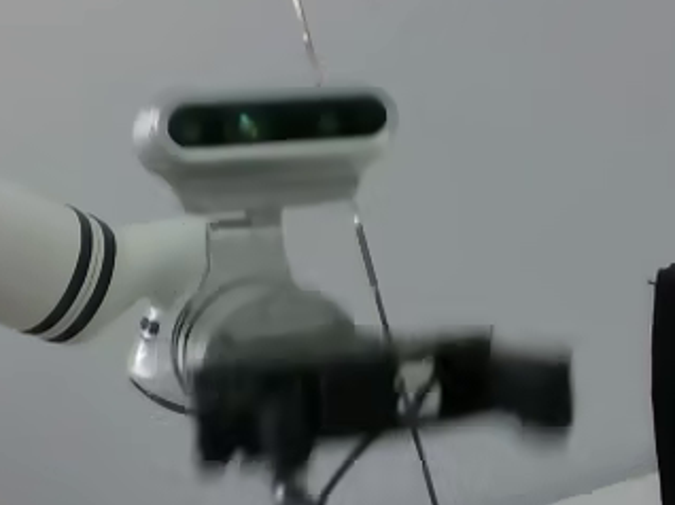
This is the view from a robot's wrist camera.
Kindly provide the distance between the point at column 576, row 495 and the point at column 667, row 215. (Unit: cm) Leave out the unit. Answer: 19.9
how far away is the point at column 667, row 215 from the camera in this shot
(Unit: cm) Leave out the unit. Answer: 86.3
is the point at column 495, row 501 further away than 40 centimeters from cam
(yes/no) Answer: yes
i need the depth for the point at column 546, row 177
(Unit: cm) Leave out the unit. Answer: 85.4
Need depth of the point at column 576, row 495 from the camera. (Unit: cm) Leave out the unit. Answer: 86.4
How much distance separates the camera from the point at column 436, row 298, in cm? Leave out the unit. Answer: 85.3
